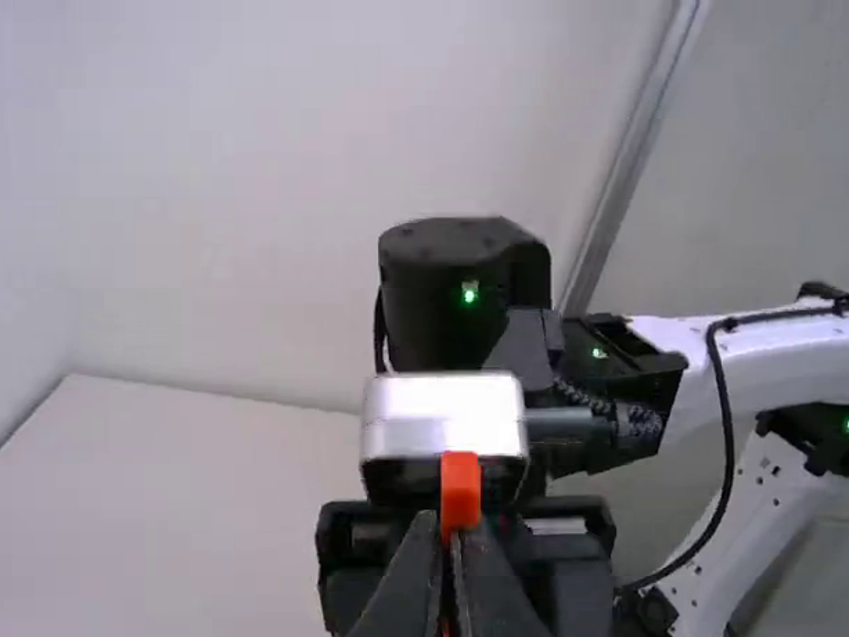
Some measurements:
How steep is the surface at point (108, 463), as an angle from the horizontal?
0°.
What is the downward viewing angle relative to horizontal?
21°.
